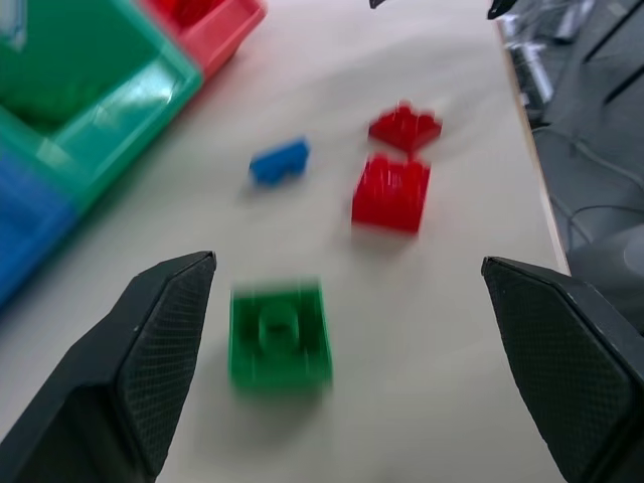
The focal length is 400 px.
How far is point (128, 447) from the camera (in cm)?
6.1
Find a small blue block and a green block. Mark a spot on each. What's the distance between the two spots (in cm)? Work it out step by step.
Small blue block: at (285, 160), depth ~ 21.0 cm
Green block: at (278, 342), depth ~ 13.1 cm
Gap across the image ~ 7.7 cm
Depth gap = 21.0 - 13.1 = 7.9 cm
Total distance = sqrt(gap across the image**2 + depth gap**2) = sqrt(7.7**2 + 7.9**2) = 11.0 cm
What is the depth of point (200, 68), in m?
0.249
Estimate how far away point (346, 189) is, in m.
0.207
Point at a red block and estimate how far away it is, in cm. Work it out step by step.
Pixel: (389, 193)
Edges: (357, 186), (423, 199)
Size in pixels = sqrt((423 - 357)**2 + (199 - 186)**2) = 67 px
True size ~ 3.1 cm
Distance from the camera = focal length * true size / size in pixels = 400 * 3.1 / 67 = 18.5 cm
